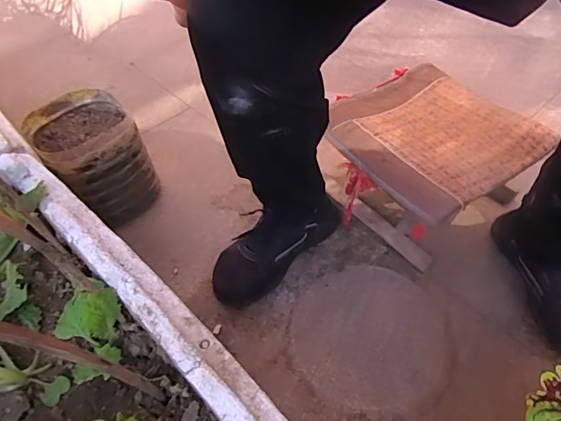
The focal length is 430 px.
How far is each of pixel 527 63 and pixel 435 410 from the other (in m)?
0.92

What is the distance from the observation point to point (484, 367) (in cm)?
59.5

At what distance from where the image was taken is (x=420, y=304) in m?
0.66

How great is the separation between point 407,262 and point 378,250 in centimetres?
5.2

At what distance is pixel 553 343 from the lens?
1.890ft

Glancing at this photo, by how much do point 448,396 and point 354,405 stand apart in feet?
0.42

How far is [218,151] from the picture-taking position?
3.114ft

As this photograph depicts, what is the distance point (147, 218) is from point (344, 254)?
14.91 inches

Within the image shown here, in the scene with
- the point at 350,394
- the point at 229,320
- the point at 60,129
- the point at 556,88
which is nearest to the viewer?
the point at 350,394

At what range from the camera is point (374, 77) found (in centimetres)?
112.0

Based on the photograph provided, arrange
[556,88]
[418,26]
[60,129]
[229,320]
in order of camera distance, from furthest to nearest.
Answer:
[418,26] > [556,88] > [60,129] > [229,320]

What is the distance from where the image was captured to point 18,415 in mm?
330

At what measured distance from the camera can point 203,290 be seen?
718mm

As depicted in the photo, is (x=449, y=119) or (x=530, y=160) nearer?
(x=530, y=160)

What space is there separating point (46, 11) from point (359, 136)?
1393mm

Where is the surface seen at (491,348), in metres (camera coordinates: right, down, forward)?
(0.306, 0.199, 0.612)

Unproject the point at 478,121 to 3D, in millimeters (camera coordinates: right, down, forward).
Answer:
(318, -144, 681)

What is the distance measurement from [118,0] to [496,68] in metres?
1.21

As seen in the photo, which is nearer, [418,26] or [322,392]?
[322,392]

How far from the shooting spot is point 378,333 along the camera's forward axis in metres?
0.64

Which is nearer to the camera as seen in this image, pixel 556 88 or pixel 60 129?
pixel 60 129

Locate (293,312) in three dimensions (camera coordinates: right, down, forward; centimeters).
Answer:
(2.0, 15.8, 67.4)

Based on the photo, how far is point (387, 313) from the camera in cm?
65.9
